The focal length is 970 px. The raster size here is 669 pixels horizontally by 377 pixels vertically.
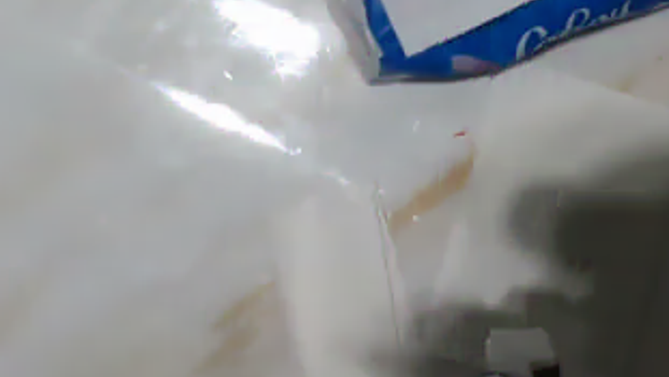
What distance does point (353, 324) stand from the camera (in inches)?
14.90

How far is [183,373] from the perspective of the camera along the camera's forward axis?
380 millimetres

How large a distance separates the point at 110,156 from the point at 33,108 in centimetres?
3.3

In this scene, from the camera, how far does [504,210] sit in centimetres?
37.6

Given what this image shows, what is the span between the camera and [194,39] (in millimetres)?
374

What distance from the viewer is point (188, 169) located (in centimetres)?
37.7

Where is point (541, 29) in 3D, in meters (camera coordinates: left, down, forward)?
(-0.071, -0.055, 0.329)

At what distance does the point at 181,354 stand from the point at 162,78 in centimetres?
10.4

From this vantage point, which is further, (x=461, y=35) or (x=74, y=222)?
(x=74, y=222)

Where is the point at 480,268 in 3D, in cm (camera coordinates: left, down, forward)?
(-5.7, 3.1, 37.7)

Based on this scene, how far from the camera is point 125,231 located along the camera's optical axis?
37.8 cm

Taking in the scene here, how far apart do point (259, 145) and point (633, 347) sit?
167 millimetres

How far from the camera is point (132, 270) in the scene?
37.9cm

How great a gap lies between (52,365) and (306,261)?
10.0cm

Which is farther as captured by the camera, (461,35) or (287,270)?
(287,270)

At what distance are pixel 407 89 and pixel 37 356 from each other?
0.169 m

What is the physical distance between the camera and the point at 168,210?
0.377 metres

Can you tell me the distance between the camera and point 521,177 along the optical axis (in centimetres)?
37.5

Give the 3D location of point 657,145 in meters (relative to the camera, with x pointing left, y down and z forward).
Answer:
(-0.127, -0.017, 0.373)

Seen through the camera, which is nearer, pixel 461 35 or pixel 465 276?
pixel 461 35

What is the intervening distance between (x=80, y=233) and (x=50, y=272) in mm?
18
